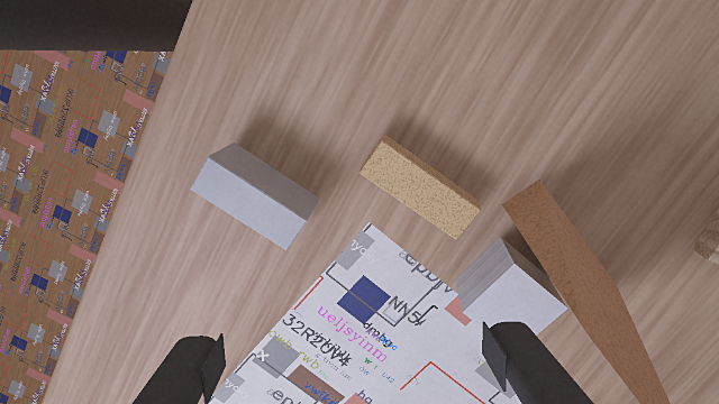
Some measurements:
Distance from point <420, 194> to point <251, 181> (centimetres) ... 11
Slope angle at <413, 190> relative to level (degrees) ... 0
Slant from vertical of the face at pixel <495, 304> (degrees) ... 90
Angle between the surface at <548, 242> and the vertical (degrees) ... 0
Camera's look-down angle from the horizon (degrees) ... 72
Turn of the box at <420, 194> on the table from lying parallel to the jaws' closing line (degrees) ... 36
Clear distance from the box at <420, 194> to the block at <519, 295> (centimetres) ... 3
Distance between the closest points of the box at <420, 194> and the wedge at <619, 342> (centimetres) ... 2
